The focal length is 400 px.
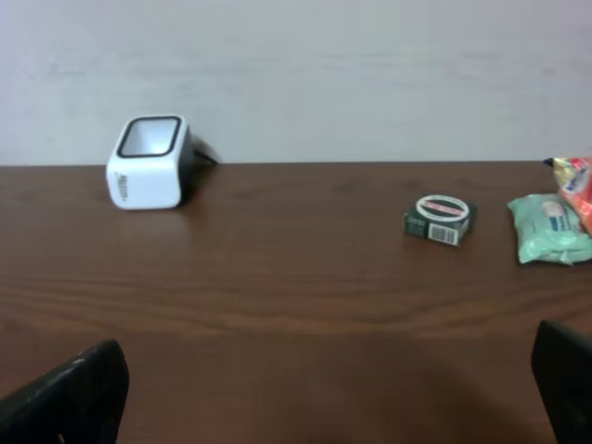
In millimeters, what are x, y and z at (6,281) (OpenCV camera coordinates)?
(-289, 60, 414)

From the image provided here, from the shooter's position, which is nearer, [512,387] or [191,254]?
[512,387]

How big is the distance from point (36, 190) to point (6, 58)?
191 mm

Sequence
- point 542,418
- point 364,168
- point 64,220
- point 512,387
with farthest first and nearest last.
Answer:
point 364,168 → point 64,220 → point 512,387 → point 542,418

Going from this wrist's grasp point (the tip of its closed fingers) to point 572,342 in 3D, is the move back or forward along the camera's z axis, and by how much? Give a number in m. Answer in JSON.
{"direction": "back", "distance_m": 0.018}

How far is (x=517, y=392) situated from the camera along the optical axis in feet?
0.870

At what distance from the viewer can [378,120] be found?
22.90 inches

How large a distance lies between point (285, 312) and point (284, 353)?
4.4cm

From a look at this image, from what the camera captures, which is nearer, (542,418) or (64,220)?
(542,418)

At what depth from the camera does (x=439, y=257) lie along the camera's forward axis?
0.402 meters

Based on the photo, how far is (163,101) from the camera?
0.598 meters

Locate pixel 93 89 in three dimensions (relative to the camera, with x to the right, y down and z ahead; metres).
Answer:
(-0.296, -0.194, 0.599)

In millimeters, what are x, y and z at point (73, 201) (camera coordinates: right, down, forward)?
(-303, -28, 560)

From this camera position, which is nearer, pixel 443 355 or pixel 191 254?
pixel 443 355

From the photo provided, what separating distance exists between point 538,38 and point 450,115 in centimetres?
14.2

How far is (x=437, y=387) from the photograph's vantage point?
0.274m

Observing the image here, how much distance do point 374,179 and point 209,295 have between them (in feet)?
0.975

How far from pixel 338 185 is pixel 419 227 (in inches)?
6.15

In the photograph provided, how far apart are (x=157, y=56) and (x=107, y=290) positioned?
0.343 metres

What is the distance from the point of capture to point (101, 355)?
8.8cm

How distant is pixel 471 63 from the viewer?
1.731ft

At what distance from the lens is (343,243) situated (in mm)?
432

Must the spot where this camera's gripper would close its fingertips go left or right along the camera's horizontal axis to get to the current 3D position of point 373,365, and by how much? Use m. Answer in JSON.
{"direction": "right", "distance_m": 0.052}

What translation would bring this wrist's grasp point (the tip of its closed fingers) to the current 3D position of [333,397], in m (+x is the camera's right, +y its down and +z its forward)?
(0.021, 0.087, 0.180)

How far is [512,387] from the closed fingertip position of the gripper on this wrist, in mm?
241

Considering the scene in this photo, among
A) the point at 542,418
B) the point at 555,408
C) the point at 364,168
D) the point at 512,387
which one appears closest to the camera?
the point at 555,408

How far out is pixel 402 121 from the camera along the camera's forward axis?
1.897ft
